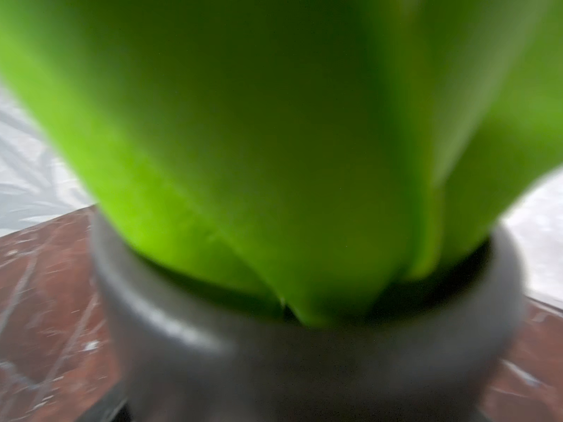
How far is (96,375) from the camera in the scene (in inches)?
8.89

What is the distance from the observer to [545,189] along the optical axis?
279 mm

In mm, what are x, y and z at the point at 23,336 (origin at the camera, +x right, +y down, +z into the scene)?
(-291, 132, 263)

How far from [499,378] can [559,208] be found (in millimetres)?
200

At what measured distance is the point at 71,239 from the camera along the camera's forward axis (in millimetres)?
418

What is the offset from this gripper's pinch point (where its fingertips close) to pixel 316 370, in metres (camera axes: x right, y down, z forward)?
(0.009, -0.019, -0.044)

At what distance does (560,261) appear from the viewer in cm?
29.1

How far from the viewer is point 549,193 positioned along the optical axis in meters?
0.28

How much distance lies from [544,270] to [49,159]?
888 mm

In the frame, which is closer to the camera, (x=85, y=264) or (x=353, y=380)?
(x=353, y=380)

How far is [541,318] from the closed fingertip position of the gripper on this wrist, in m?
0.34

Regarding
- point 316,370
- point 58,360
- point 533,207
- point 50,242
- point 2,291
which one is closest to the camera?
point 316,370

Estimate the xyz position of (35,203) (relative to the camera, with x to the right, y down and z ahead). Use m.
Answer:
(-0.544, -0.015, 0.518)

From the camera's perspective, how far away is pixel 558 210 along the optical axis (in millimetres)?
278

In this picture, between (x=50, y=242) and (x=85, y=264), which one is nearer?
(x=85, y=264)

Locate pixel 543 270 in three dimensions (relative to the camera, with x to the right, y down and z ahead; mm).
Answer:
(333, 71, 304)

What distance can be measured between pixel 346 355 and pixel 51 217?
0.74 metres

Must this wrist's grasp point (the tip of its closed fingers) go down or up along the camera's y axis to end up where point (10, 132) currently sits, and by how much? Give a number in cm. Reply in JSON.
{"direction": "up", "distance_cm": 19.8}

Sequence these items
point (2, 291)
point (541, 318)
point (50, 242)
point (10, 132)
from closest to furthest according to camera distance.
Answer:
point (541, 318)
point (2, 291)
point (50, 242)
point (10, 132)

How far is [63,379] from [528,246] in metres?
0.54

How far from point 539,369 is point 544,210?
0.17 metres

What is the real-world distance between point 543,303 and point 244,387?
1.293ft

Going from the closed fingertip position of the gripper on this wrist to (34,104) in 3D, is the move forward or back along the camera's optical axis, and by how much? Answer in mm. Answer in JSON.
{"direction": "back", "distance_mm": 40}

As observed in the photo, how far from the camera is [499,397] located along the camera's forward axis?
0.663 ft

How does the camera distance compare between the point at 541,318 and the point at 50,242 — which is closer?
the point at 541,318

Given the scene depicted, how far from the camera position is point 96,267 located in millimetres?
73

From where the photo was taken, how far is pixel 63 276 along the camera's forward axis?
1.115ft
